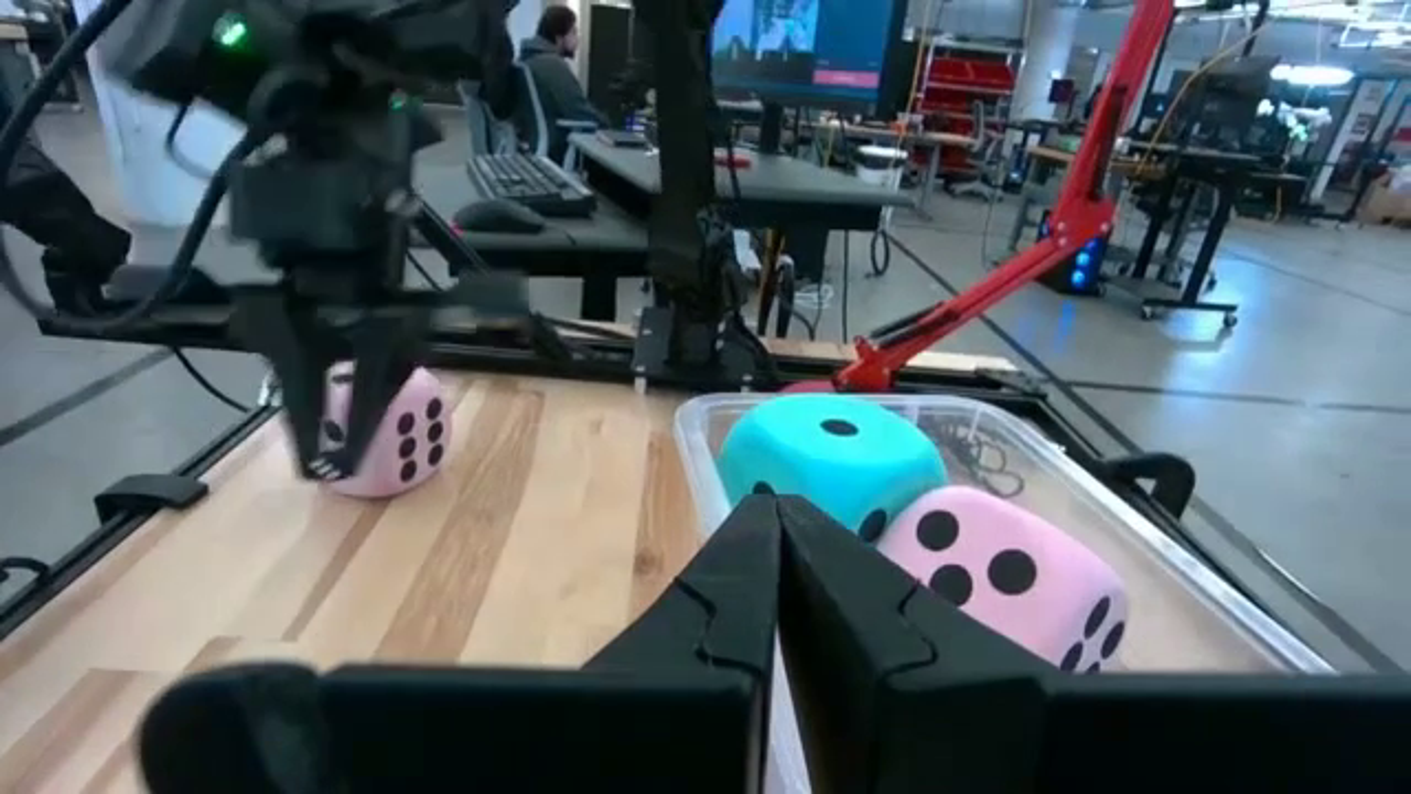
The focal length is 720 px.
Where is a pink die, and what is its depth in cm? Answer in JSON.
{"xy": [1002, 563], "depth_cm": 26.3}
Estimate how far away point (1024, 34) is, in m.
4.998
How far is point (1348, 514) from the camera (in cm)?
238.8
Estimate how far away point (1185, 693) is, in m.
0.035
